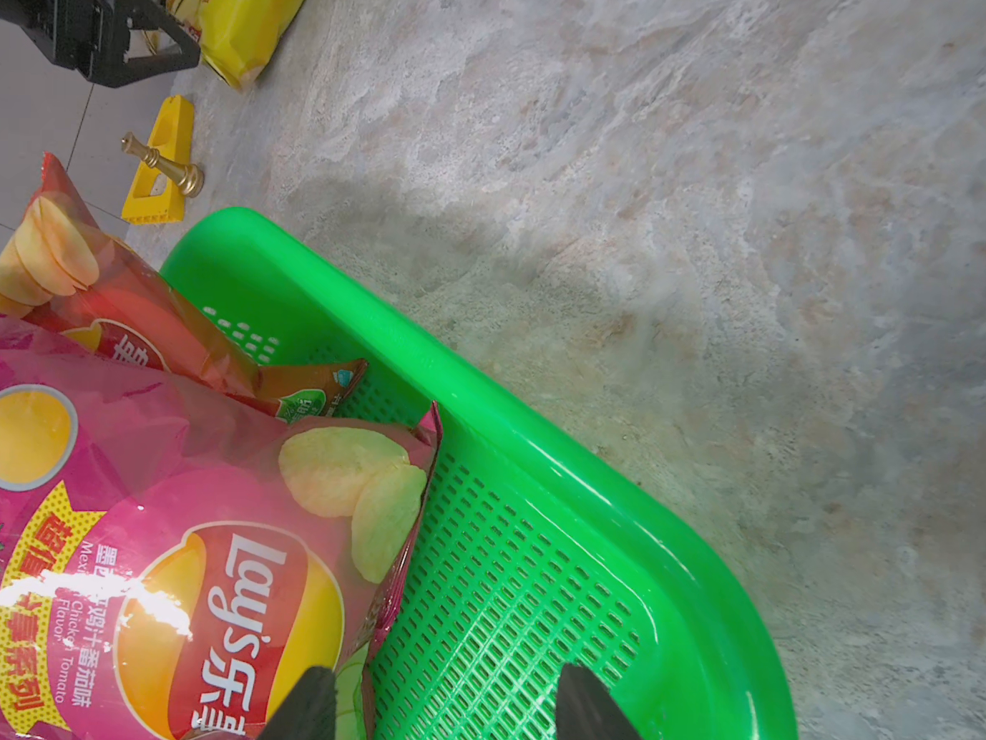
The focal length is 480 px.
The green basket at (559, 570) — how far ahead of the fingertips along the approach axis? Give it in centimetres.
12.6 centimetres.
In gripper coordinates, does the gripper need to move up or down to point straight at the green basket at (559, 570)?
It's down in the gripper's frame.
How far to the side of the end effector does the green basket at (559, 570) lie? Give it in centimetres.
Close to 5.7 centimetres to the right.
